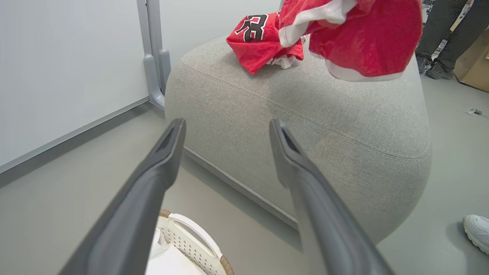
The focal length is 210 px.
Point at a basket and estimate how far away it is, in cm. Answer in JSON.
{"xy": [185, 234], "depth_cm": 39.7}
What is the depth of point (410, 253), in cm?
52.1
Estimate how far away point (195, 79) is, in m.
0.478
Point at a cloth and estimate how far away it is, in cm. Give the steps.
Pixel: (252, 40)
Opposite edges: (247, 15), (278, 64)
Size in pixels = sqrt((278 - 247)^2 + (64 - 15)^2) = 58 px
Actual size ≈ 11.7 cm
Distance from the camera = focal length * actual size / size in pixels = 210 * 11.7 / 58 = 42.4 cm
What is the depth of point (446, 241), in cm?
54.5
